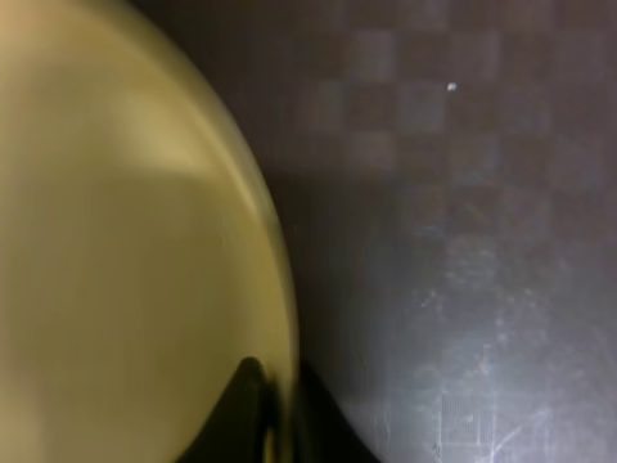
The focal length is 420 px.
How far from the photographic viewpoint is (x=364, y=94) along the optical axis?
0.337 ft

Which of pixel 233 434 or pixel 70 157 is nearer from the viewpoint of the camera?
pixel 233 434

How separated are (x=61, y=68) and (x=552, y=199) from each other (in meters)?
0.124

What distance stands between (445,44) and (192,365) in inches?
3.93

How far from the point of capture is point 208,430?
0.063 metres

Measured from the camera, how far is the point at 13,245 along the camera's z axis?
0.328ft

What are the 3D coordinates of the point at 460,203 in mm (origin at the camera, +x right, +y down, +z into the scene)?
(36, -7, 104)

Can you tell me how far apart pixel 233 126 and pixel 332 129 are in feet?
0.079

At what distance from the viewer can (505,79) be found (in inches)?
4.11

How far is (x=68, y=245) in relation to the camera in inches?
3.95

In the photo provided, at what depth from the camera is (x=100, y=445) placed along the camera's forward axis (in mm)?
102

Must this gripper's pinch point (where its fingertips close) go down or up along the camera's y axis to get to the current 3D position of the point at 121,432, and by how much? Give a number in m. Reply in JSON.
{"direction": "down", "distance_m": 0.018}

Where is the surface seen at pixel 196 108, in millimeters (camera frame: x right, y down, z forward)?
(-28, -30, 100)

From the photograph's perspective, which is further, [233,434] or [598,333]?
[598,333]

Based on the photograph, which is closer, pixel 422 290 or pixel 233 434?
pixel 233 434

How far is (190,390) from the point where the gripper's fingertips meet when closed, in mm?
22

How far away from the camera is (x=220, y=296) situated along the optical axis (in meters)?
0.101

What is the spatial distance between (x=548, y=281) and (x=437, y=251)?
0.089 feet

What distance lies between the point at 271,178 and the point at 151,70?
1.57 inches

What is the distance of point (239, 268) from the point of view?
100 mm

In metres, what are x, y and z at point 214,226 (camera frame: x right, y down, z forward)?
(-0.023, -0.001, 0.100)

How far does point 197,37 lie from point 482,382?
0.109 metres

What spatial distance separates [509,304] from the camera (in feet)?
0.341

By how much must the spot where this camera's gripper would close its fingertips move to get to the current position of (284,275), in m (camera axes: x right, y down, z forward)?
(0.004, -0.023, 0.006)

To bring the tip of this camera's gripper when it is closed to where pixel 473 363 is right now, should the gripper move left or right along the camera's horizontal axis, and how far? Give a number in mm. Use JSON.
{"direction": "right", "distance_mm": 49}
